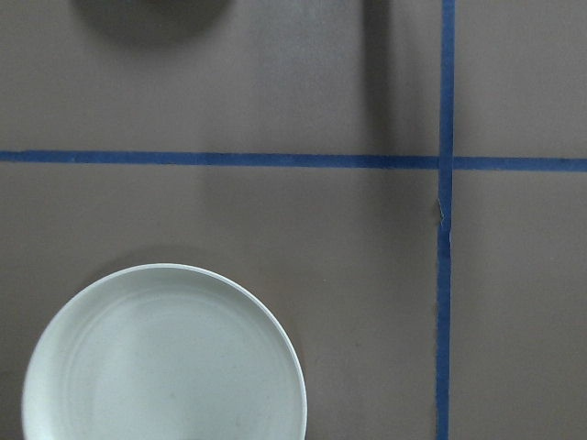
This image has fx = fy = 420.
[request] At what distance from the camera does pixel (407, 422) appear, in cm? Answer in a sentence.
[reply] From where the picture was taken, pixel (407, 422) is about 31.7cm away.
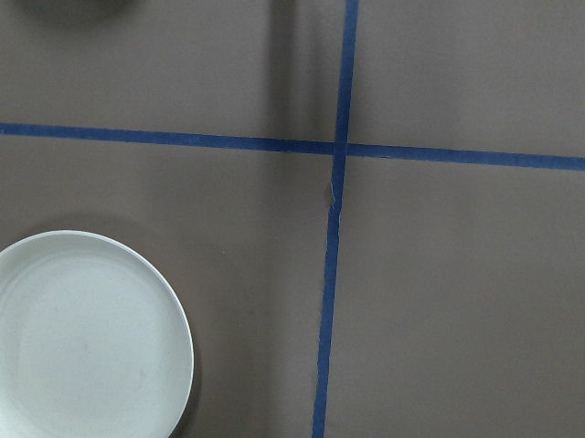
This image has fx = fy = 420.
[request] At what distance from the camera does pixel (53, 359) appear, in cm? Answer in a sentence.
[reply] From where the picture was taken, pixel (53, 359) is about 36.5cm away.
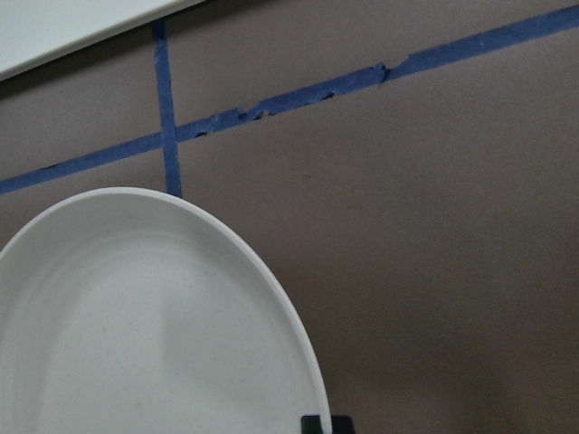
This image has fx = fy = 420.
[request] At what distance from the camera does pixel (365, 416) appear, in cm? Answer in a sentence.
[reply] From where the picture was taken, pixel (365, 416) is about 18.8cm away.
